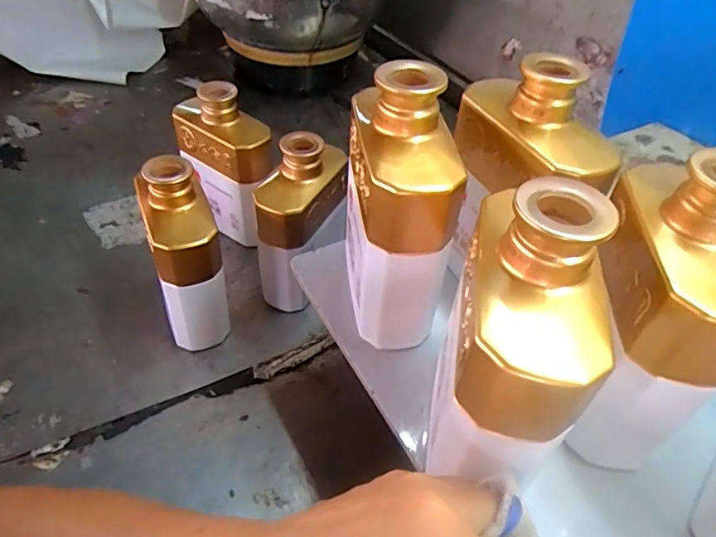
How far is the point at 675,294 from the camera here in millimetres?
211

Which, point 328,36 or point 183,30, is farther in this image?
point 183,30

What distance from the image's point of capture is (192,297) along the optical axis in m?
0.43

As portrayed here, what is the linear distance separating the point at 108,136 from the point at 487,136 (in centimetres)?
61.9

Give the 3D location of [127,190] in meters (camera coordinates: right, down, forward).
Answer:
(-0.293, -0.099, 0.641)

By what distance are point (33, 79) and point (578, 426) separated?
0.94 m

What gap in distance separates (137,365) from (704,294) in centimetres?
43.9

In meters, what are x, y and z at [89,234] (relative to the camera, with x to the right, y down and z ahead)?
(-0.310, -0.039, 0.582)

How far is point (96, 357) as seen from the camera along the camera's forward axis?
469mm

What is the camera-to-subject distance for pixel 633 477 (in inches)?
11.30

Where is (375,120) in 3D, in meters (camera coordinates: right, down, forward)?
(0.010, -0.082, 0.279)

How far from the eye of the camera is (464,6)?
30.89 inches

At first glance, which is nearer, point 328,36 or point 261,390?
point 261,390

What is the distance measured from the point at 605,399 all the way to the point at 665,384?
32 millimetres

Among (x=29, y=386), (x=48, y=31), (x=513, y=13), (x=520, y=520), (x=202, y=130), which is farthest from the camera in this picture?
(x=48, y=31)

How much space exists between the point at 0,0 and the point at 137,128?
33.9cm

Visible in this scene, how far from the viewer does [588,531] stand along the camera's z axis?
26.9 cm

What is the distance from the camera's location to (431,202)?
260mm

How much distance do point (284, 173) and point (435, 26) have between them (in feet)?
1.66

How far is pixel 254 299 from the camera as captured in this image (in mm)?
531

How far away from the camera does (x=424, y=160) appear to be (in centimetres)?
26.6

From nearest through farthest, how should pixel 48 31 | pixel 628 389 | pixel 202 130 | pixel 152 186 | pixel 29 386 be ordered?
pixel 628 389
pixel 152 186
pixel 29 386
pixel 202 130
pixel 48 31
